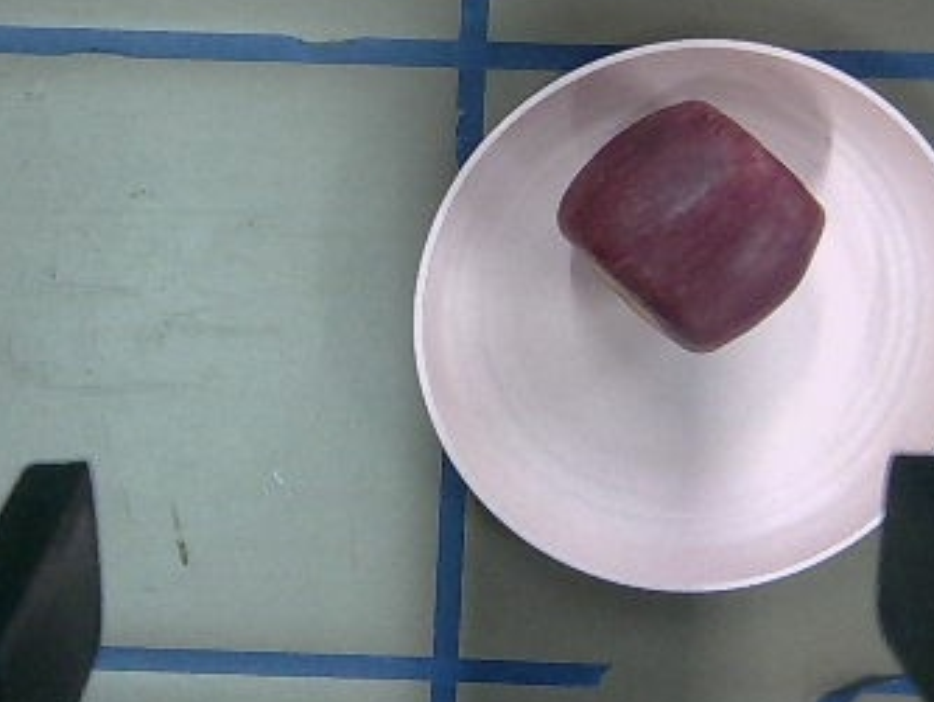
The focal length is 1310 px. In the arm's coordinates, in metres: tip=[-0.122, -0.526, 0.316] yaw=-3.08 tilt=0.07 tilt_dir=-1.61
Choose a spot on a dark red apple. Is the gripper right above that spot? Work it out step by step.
Dark red apple: at (694, 222)
Spot straight below the gripper: (438, 165)
Error right in the picture ~ 0.078 m
Error up in the picture ~ -0.010 m
Picture right, in the arm's axes = (cos(yaw), sin(yaw)) = (cos(-3.08), sin(-3.08)) = (-0.998, -0.062)
Picture up, in the arm's axes = (-sin(yaw), cos(yaw)) = (0.062, -0.998)
Move = error right * picture right + error up * picture up = 0.078 * (-0.998, -0.062) + (-0.010) * (0.062, -0.998) = (-0.078, 0.005) m
Goal = tip + move = (-0.122, -0.526) + (-0.078, 0.005) = (-0.200, -0.521) m
Length of the move = sqrt((-0.078)**2 + 0.005**2) = 0.078 m
Lined up (within 0.02 m)? 0.078 >= 0.02, so no
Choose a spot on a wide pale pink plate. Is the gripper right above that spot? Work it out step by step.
Wide pale pink plate: at (652, 462)
Spot straight below the gripper: (438, 165)
Error right in the picture ~ 0.078 m
Error up in the picture ~ -0.113 m
Picture right, in the arm's axes = (cos(yaw), sin(yaw)) = (cos(-3.08), sin(-3.08)) = (-0.998, -0.062)
Picture up, in the arm's axes = (-sin(yaw), cos(yaw)) = (0.062, -0.998)
Move = error right * picture right + error up * picture up = 0.078 * (-0.998, -0.062) + (-0.113) * (0.062, -0.998) = (-0.085, 0.108) m
Goal = tip + move = (-0.122, -0.526) + (-0.085, 0.108) = (-0.207, -0.418) m
Length of the move = sqrt((-0.085)**2 + 0.108**2) = 0.137 m
Lined up (within 0.02 m)? 0.137 >= 0.02, so no
